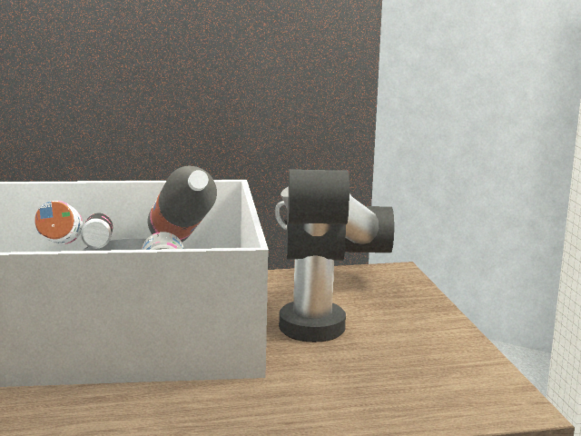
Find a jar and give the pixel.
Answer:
[58,222]

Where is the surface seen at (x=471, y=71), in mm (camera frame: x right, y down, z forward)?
(676, -547, 3763)

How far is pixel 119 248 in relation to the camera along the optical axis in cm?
190.7

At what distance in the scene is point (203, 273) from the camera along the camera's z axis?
1.564 metres

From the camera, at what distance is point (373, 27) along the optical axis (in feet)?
7.684

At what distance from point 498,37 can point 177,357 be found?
2445 millimetres

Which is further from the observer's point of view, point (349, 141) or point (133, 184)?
point (349, 141)

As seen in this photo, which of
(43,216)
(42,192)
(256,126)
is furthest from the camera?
(256,126)

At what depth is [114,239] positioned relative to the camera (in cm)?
193.6

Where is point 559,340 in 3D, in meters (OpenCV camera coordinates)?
(0.857, 0.389, 3.209)

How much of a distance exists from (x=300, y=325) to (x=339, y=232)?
0.587 feet

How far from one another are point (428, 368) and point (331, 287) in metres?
0.227

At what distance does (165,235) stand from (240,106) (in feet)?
2.284

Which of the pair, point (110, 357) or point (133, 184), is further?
point (133, 184)

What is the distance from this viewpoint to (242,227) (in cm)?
192.1

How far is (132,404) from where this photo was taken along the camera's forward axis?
5.041 feet

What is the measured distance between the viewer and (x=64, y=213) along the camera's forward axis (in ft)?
5.652

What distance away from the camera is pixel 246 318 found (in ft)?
5.238
